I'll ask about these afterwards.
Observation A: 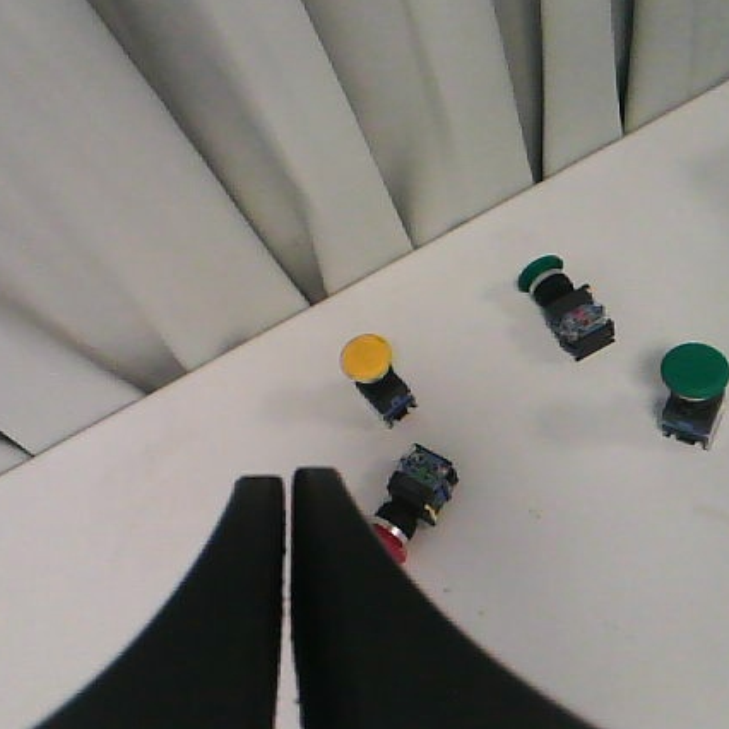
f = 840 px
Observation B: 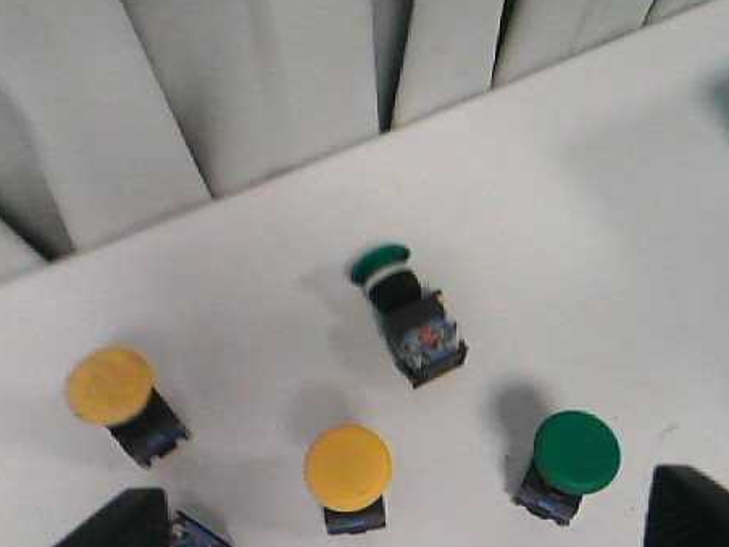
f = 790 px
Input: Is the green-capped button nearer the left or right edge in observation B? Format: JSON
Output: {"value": "right"}
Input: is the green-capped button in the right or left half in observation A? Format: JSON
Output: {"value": "right"}
